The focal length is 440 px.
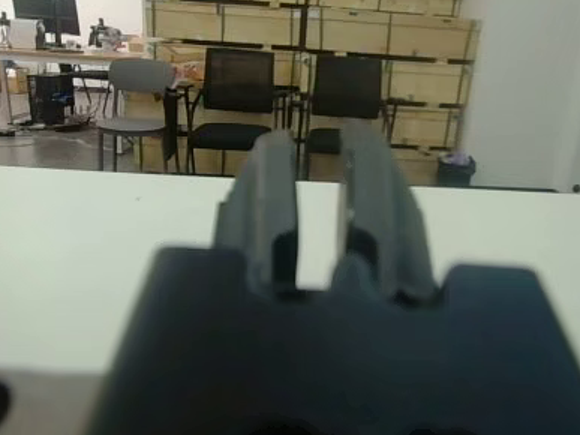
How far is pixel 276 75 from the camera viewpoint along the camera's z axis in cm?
240.7

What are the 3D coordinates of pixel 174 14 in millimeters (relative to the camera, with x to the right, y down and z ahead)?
(-634, -1115, 2374)

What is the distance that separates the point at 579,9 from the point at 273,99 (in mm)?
1534

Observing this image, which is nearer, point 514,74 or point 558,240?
point 558,240

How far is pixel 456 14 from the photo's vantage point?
7.552 feet

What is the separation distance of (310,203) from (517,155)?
1.992 metres

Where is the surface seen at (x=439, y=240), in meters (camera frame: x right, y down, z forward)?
(0.176, 0.027, 0.513)

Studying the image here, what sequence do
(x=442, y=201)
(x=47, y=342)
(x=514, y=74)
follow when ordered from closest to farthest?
(x=47, y=342) < (x=442, y=201) < (x=514, y=74)

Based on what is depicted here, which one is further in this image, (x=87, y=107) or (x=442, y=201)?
(x=87, y=107)

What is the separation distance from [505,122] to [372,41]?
2.704 ft

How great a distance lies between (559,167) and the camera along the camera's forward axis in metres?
2.104

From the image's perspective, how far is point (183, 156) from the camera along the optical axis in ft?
7.616

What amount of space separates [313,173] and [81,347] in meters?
2.009

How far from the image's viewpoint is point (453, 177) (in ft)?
7.682

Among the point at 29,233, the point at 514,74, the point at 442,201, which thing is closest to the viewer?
the point at 29,233

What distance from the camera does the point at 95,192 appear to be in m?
0.621

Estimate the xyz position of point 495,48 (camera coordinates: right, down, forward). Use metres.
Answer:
(1.040, -0.853, 2.116)

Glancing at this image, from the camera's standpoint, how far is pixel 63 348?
1.070 feet

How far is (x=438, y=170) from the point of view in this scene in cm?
239.1

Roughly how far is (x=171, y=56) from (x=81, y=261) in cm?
222.8

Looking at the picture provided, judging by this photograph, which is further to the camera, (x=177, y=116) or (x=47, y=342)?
(x=177, y=116)

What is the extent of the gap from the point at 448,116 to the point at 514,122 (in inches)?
13.87

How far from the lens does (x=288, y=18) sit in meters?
2.325
